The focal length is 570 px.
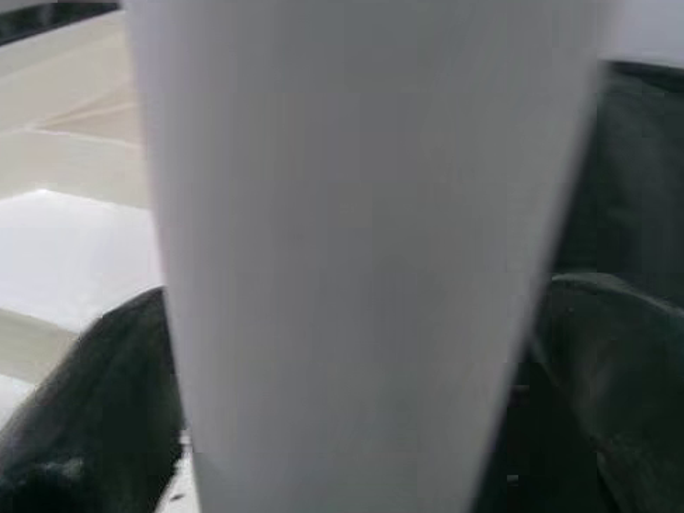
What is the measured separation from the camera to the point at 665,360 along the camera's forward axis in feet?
0.227

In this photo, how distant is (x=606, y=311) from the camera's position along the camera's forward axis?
7.7cm

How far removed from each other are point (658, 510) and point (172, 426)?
59 millimetres

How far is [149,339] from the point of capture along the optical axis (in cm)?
7.1

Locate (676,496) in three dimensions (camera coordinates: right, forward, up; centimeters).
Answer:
(3.7, 6.5, -2.7)

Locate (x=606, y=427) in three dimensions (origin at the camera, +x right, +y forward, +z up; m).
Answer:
(0.034, 0.074, -0.022)

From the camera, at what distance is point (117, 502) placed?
64 mm

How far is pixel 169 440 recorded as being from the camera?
0.073 meters

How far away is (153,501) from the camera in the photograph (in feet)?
0.228

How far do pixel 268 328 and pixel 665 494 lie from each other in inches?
1.94

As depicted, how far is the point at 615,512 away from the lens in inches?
2.84

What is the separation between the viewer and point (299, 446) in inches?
2.45

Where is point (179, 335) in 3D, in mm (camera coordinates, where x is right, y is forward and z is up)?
(-20, 68, -9)

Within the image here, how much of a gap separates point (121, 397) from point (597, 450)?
0.061m

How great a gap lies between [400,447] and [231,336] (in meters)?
0.022

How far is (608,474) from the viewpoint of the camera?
0.241ft

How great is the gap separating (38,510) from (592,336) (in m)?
0.069
